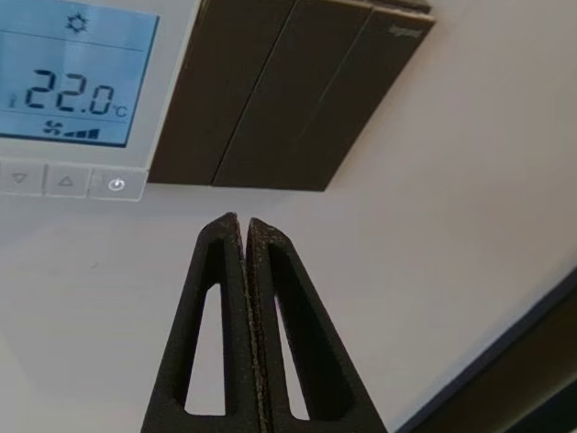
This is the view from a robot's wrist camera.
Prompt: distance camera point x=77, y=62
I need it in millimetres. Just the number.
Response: 171

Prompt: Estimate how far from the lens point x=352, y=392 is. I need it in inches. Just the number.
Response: 3.5

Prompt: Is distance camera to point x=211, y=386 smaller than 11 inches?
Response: No.

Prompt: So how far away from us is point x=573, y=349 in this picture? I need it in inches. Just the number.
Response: 24.4

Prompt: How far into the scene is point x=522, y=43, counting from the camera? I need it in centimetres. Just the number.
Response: 26.3

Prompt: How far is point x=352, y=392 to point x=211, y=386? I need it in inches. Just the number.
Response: 12.2

